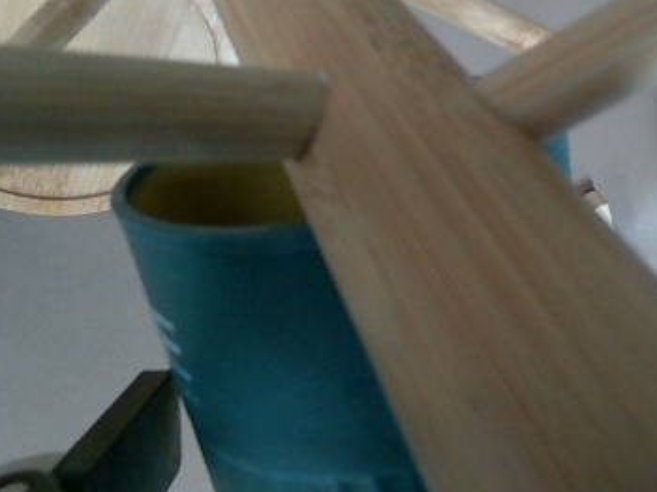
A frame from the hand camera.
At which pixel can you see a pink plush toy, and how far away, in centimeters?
I don't see the pink plush toy anywhere in the frame.
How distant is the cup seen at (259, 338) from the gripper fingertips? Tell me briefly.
Right now, the cup seen at (259, 338) is 7.7 centimetres from the gripper tips.
